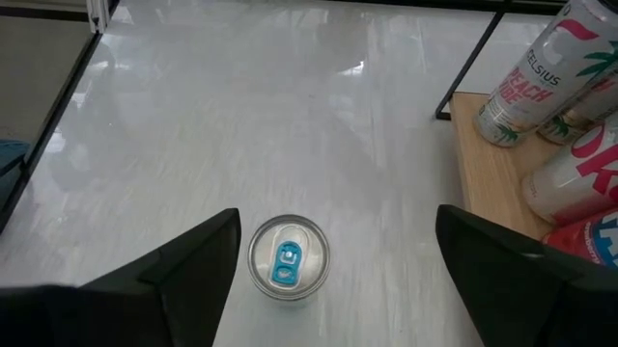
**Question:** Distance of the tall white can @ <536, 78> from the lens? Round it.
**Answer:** 26 cm.

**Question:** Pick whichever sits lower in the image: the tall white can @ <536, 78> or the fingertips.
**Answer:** The fingertips.

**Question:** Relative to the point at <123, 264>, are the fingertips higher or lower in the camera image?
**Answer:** Higher.

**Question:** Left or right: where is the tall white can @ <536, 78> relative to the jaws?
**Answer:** Right.

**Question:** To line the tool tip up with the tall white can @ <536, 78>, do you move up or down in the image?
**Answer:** Up.

